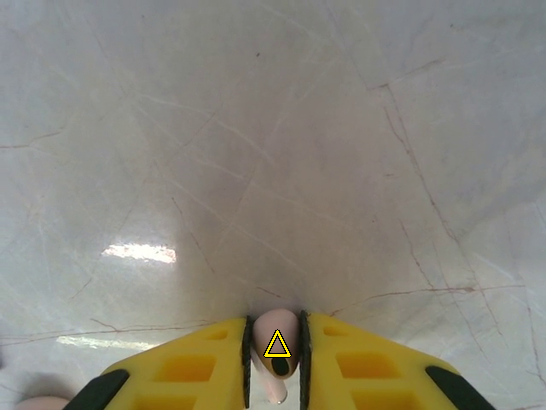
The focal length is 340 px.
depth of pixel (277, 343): 82 millimetres
